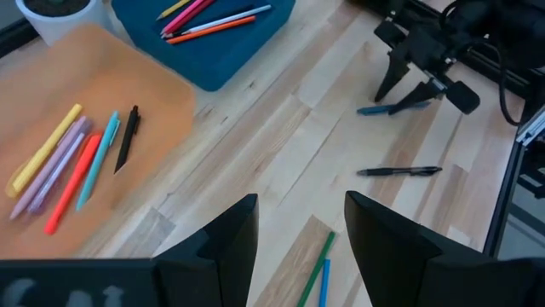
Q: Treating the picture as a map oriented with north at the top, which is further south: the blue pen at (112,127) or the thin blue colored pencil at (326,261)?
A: the thin blue colored pencil
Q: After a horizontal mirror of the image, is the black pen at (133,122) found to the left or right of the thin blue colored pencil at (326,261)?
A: right
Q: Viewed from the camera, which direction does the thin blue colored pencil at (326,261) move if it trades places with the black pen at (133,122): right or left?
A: left
